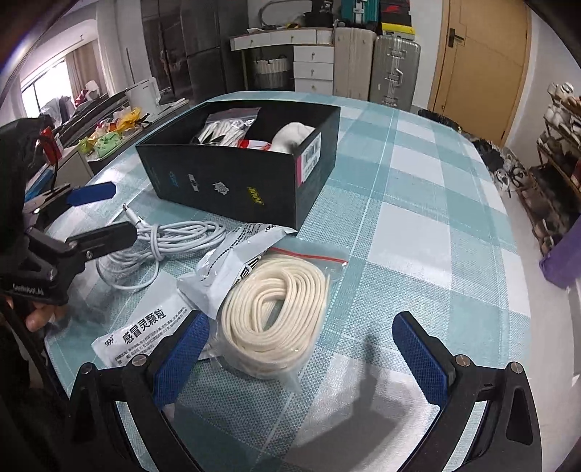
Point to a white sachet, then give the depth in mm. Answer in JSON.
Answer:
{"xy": [145, 333], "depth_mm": 111}

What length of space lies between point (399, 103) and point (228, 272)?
6.057 feet

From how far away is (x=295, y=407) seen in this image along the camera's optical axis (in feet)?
0.35

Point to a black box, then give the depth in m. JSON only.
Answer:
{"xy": [232, 181], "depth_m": 0.156}

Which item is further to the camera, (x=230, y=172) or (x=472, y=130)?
(x=472, y=130)

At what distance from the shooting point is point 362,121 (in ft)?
1.12

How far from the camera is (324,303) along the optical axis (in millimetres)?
126

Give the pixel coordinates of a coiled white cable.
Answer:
(159, 239)

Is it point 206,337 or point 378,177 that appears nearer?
point 206,337

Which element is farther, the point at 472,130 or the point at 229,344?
the point at 472,130

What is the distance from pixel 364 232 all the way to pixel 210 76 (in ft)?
8.07

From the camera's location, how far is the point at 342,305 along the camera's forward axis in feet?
0.48

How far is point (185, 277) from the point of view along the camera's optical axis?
5.19 inches

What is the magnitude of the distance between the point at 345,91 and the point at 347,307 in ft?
6.21

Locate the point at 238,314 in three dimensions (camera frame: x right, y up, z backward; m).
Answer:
(-0.034, -0.033, -0.114)

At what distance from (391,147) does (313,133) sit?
0.20 meters

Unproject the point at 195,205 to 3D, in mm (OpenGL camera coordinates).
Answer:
(-106, 47, -200)

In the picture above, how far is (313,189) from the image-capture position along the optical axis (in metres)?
0.18

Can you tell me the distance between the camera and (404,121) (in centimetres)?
36.3

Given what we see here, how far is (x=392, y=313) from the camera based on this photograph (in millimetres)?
140
